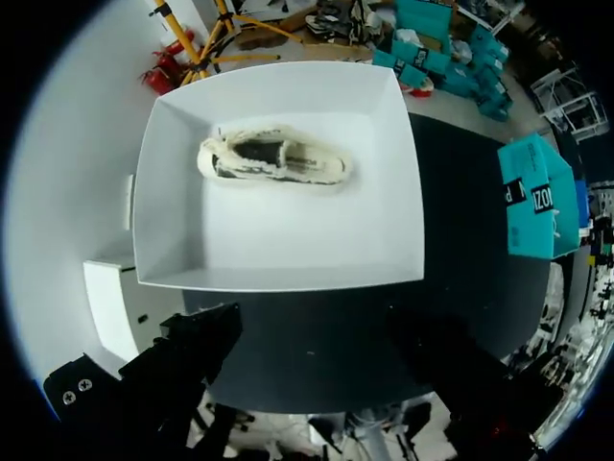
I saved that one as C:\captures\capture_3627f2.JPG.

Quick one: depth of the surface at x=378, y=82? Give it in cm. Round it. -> 23 centimetres.
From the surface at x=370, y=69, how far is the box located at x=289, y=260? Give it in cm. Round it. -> 33 centimetres.
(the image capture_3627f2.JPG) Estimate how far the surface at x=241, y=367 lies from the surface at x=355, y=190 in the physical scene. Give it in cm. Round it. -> 42 centimetres.
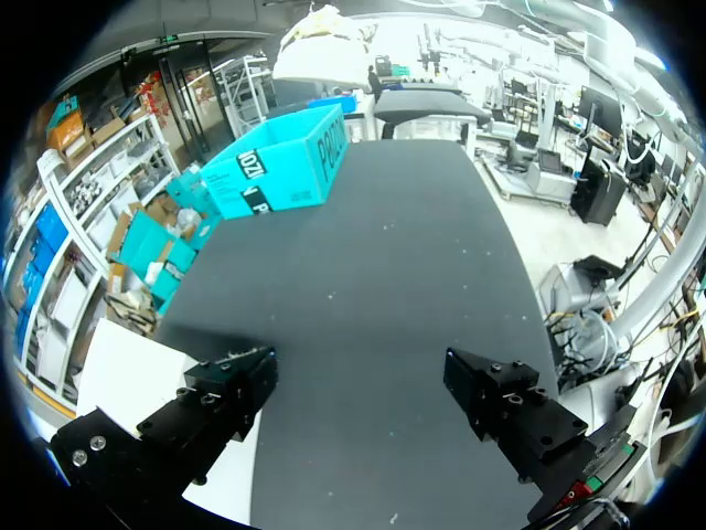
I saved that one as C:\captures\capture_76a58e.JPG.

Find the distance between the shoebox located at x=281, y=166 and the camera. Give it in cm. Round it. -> 42 centimetres.
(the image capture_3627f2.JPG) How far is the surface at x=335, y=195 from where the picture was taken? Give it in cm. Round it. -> 34 centimetres.
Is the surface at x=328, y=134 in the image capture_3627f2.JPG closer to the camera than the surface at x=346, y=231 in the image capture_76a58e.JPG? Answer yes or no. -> Yes.
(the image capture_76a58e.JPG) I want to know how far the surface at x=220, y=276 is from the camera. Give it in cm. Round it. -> 40 centimetres.
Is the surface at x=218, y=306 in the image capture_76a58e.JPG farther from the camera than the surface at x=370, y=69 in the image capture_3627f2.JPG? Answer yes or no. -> Yes.
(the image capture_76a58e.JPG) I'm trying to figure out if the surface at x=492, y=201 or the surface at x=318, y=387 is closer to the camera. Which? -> The surface at x=318, y=387.
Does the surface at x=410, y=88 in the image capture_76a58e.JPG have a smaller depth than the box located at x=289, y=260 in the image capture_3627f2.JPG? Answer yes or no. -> No.
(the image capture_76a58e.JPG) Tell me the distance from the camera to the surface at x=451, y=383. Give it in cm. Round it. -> 9 centimetres.
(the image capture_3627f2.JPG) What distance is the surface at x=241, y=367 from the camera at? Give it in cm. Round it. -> 35 centimetres.
